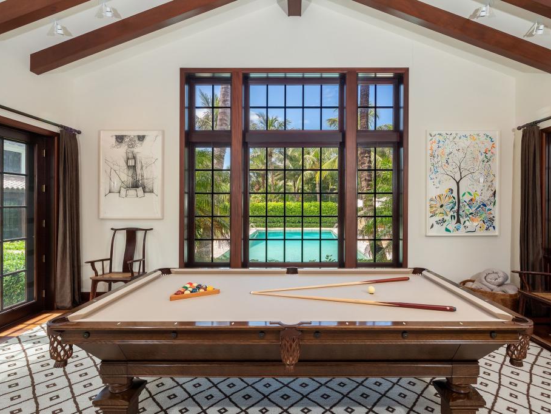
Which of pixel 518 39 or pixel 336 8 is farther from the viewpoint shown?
pixel 336 8

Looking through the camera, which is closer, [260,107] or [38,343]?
[38,343]

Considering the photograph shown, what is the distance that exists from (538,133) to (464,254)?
5.43ft

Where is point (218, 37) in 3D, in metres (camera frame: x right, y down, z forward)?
(-0.74, -2.22, 4.24)

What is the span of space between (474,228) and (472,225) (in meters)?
0.05

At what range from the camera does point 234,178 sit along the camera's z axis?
4.24 m

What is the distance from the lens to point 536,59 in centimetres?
340

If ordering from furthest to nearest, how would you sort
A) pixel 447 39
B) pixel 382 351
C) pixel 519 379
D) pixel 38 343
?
pixel 447 39, pixel 38 343, pixel 519 379, pixel 382 351

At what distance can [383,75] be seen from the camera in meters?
4.25

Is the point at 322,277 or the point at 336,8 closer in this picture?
the point at 322,277

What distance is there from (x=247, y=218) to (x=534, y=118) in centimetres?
376

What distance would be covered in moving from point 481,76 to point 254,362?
4415mm

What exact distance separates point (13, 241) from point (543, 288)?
6008mm

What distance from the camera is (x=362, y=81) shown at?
430cm

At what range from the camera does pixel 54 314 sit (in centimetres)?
400

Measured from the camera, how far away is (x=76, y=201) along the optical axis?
425 centimetres

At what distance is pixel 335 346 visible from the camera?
1688mm

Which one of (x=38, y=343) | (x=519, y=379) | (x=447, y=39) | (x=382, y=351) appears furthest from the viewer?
(x=447, y=39)

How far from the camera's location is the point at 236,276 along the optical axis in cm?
270

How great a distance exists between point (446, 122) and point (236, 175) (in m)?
2.83

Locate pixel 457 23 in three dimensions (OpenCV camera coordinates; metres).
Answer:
(2.03, -2.04, 3.48)

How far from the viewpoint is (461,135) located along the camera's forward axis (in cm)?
404

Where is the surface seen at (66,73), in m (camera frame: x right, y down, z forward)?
(-2.69, -1.72, 4.25)
